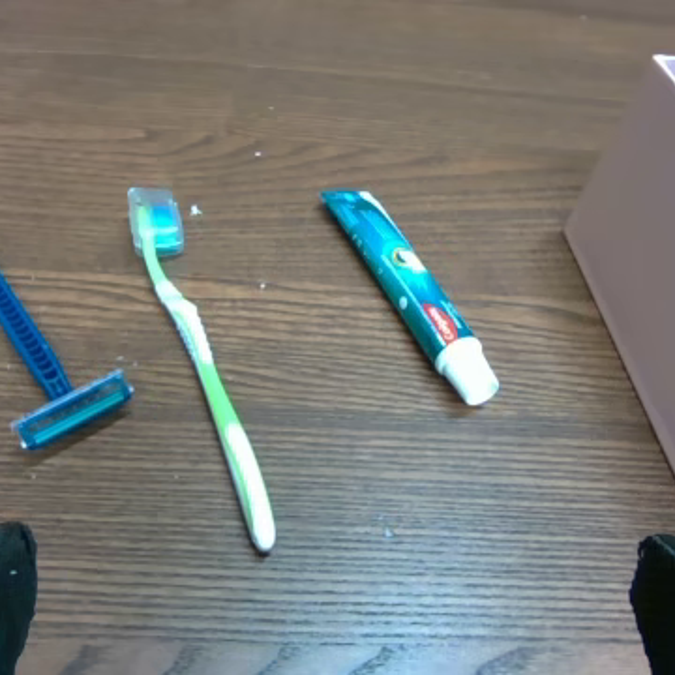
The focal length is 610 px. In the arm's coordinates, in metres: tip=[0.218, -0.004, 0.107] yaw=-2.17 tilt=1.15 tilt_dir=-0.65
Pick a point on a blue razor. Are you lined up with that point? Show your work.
Blue razor: pixel (81, 404)
Spot straight below the gripper: below the picture
Offset right in the picture ≈ -0.085 m
Offset up in the picture ≈ 0.093 m
Picture right, in the arm's axes = (cos(yaw), sin(yaw)) = (cos(-2.17), sin(-2.17)) = (-0.564, -0.826)
Picture up, in the arm's axes = (-sin(yaw), cos(yaw)) = (0.826, -0.564)
Move = offset right × picture right + offset up × picture up = -0.085 × (-0.564, -0.826) + 0.093 × (0.826, -0.564) = (0.125, 0.018) m
Goal = tip + move = (0.218, -0.004) + (0.125, 0.018) = (0.343, 0.014) m
Length of the move = √(0.125² + 0.018²) = 0.126 m
Lined up (within 0.02 m)? 0.126 ≥ 0.02, so no
